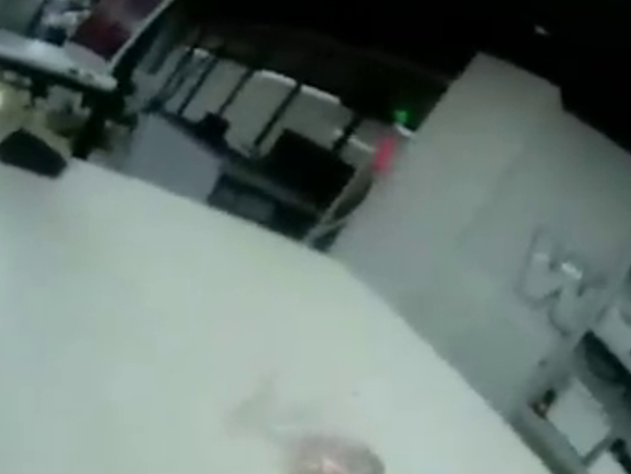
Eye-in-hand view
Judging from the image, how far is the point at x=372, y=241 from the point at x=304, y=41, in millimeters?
Straight line: 2543mm.
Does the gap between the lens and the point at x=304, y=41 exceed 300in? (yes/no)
No.
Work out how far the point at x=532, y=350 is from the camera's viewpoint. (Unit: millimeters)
It's roughly 2265mm from the lens.
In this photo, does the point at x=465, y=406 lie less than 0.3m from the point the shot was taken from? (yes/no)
No.
